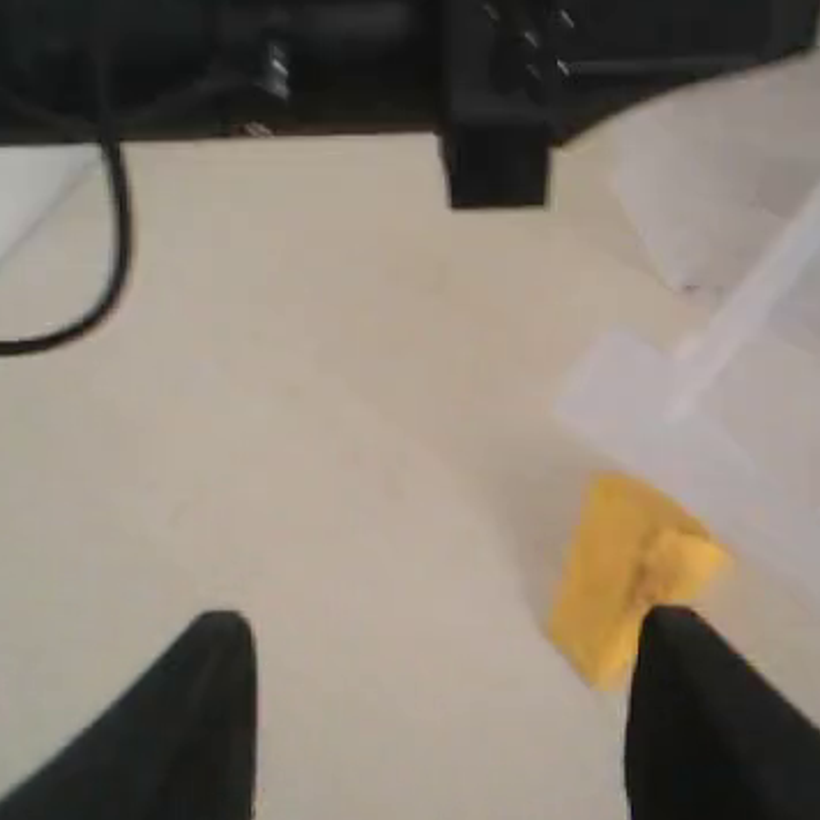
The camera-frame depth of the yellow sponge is thirty-eight centimetres.
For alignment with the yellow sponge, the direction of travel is right.
